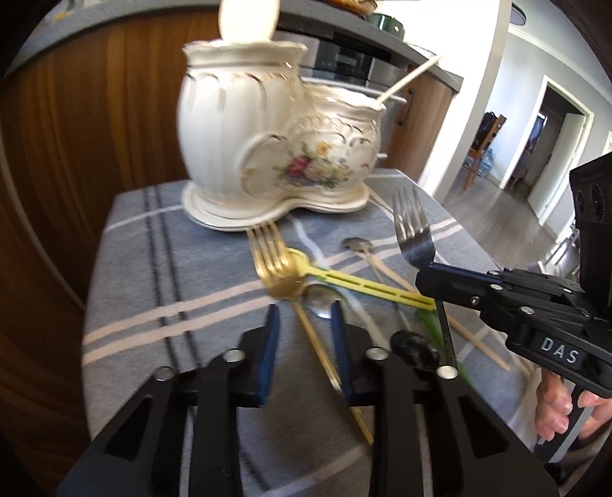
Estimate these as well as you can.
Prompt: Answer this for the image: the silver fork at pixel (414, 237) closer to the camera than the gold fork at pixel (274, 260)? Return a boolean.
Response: True

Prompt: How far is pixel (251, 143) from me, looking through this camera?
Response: 5.1 inches.

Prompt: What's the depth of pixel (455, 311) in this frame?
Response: 7.0 inches.

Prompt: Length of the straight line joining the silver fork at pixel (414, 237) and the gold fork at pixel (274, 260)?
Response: 4.0 inches.

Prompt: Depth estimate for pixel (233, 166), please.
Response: 5.4 inches.

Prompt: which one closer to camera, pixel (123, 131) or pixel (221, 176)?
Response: Pixel (221, 176).

